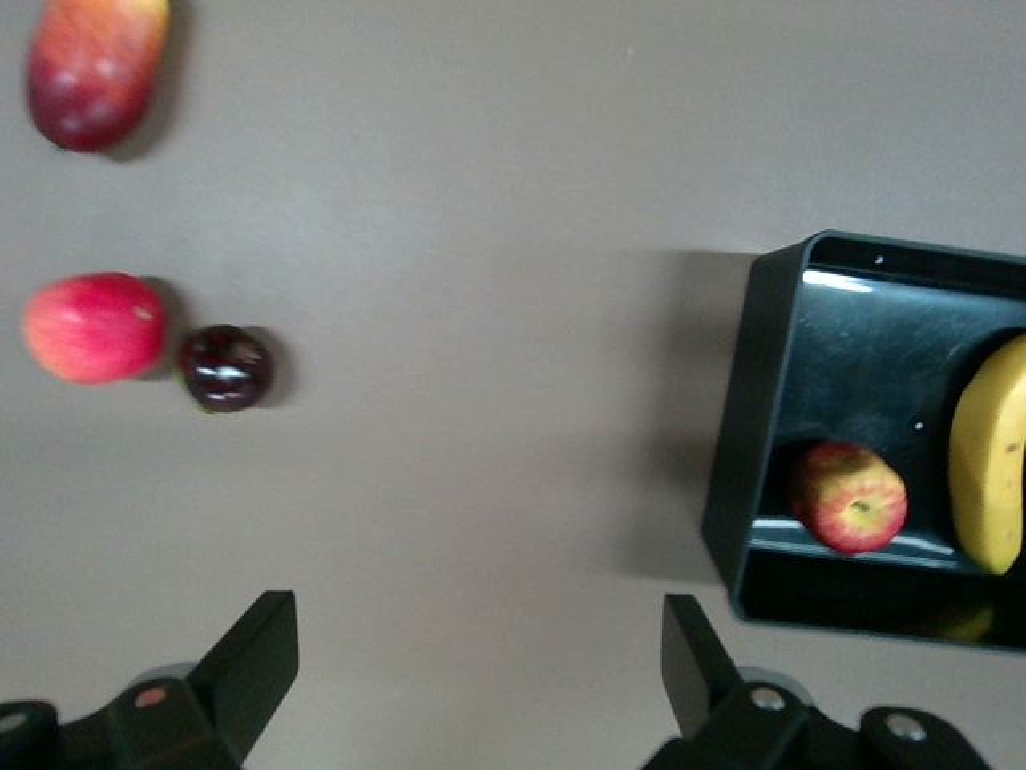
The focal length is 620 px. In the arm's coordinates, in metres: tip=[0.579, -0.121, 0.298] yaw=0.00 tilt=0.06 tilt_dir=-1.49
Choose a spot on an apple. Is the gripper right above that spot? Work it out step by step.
Apple: pixel (850, 498)
Spot straight below the gripper: (502, 416)
Gap right in the picture ~ 0.230 m
Gap up in the picture ~ -0.047 m
Picture right, in the arm's axes = (cos(yaw), sin(yaw)) = (cos(0.00), sin(0.00)) = (1.000, 0.000)
Picture up, in the arm's axes = (-sin(yaw), cos(yaw)) = (0.000, 1.000)
Move = gap right * picture right + gap up * picture up = 0.230 * (1.000, 0.000) + (-0.047) * (0.000, 1.000) = (0.230, -0.047) m
Goal = tip + move = (0.579, -0.121) + (0.230, -0.047) = (0.809, -0.168) m
Length of the move = sqrt(0.230**2 + (-0.047)**2) = 0.235 m
Lined up (within 0.02 m)? 0.235 >= 0.02, so no
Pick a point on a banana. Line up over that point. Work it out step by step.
Banana: pixel (988, 425)
Spot straight below the gripper: (502, 416)
Gap right in the picture ~ 0.340 m
Gap up in the picture ~ -0.006 m
Picture right, in the arm's axes = (cos(yaw), sin(yaw)) = (cos(0.00), sin(0.00)) = (1.000, 0.000)
Picture up, in the arm's axes = (-sin(yaw), cos(yaw)) = (0.000, 1.000)
Move = gap right * picture right + gap up * picture up = 0.340 * (1.000, 0.000) + (-0.006) * (0.000, 1.000) = (0.340, -0.006) m
Goal = tip + move = (0.579, -0.121) + (0.340, -0.006) = (0.919, -0.127) m
Length of the move = sqrt(0.340**2 + (-0.006)**2) = 0.340 m
Already lined up (within 0.02 m)? 0.340 >= 0.02, so no
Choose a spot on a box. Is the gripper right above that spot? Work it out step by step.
Box: pixel (863, 336)
Spot straight below the gripper: (502, 416)
Gap right in the picture ~ 0.266 m
Gap up in the picture ~ 0.056 m
Picture right, in the arm's axes = (cos(yaw), sin(yaw)) = (cos(0.00), sin(0.00)) = (1.000, 0.000)
Picture up, in the arm's axes = (-sin(yaw), cos(yaw)) = (0.000, 1.000)
Move = gap right * picture right + gap up * picture up = 0.266 * (1.000, 0.000) + 0.056 * (0.000, 1.000) = (0.266, 0.056) m
Goal = tip + move = (0.579, -0.121) + (0.266, 0.056) = (0.845, -0.065) m
Length of the move = sqrt(0.266**2 + 0.056**2) = 0.272 m
Lined up (within 0.02 m)? 0.272 >= 0.02, so no
